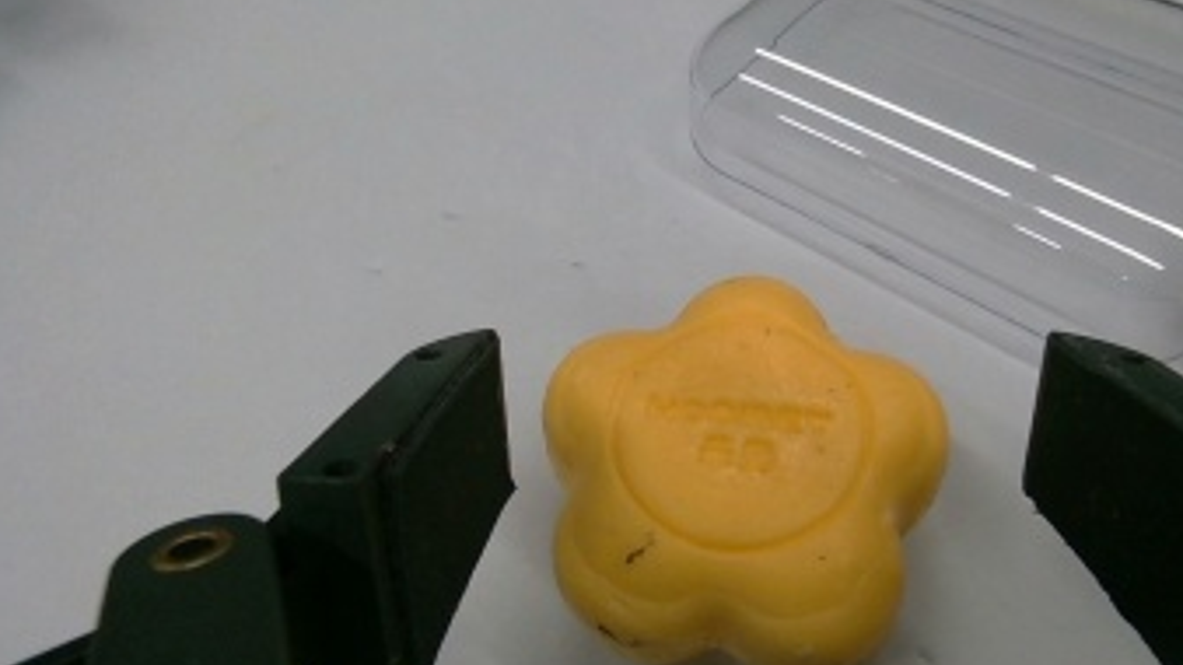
**In the camera view, which way is the flower-shaped yellow soap from the lid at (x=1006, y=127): left or right?**
left

**Is the measured width of the flower-shaped yellow soap below 3 centimeters? (Y/N)**
N

**Can you tell whether the lid is farther from the camera or closer to it than the flower-shaped yellow soap?**
farther

**with the lid as reference, is the flower-shaped yellow soap up or down in the image**
down

